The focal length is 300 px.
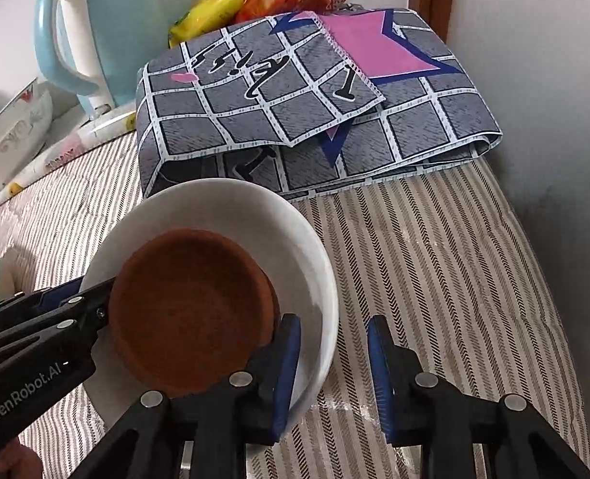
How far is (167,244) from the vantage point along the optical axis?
0.122 m

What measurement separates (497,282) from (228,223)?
0.156 meters

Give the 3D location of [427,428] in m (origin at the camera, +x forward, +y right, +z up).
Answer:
(0.057, 0.031, -0.047)

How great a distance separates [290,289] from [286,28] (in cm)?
20.6

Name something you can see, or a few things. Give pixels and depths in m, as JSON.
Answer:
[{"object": "white bowl", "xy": [301, 228], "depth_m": 0.116}, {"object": "brown shallow dish", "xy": [190, 305], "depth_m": 0.123}, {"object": "folded grey checked cloth", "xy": [311, 113], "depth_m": 0.190}]

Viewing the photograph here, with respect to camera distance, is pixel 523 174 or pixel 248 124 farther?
pixel 523 174

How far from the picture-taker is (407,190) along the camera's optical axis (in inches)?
7.38

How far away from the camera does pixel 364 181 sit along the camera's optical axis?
0.634 ft

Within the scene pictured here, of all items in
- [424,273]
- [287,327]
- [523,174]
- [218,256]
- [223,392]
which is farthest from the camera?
[523,174]

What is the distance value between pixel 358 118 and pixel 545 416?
0.232m

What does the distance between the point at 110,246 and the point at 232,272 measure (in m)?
0.066

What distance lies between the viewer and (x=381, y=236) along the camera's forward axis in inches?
6.88

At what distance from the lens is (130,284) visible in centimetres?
11.5

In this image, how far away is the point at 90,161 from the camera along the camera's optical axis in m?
0.268

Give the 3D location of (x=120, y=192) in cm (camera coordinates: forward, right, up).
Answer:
(23.0, -15.7, 4.2)

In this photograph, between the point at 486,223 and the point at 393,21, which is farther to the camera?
the point at 393,21

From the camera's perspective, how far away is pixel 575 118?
16.7 centimetres

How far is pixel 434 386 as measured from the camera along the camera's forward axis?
67 mm
